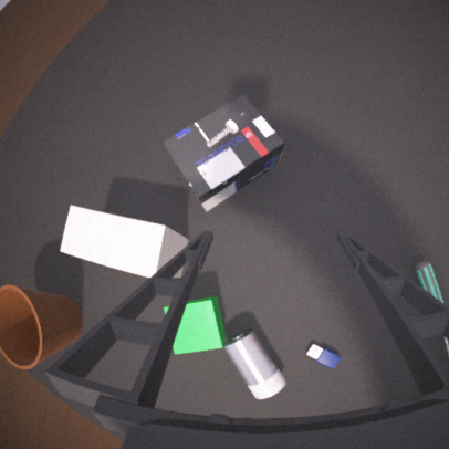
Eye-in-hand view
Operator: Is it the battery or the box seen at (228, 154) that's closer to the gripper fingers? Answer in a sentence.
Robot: The box, it's closer.
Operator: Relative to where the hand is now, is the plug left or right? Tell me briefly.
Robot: Looks like right.
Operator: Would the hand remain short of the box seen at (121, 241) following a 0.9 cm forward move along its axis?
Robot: yes
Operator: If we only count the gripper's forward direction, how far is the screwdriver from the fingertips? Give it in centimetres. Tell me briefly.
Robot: 6.2 cm.
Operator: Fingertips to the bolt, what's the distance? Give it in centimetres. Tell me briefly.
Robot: Roughly 11.6 cm.
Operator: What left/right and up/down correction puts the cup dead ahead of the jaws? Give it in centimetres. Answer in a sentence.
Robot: Slide 25.4 cm left and 11.4 cm down.
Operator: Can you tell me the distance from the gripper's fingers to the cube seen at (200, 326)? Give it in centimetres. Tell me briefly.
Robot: Around 11.2 cm, I'd say.
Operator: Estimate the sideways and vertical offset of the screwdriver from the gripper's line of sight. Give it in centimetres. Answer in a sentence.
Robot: Adjust 17.4 cm right and 9.5 cm down.
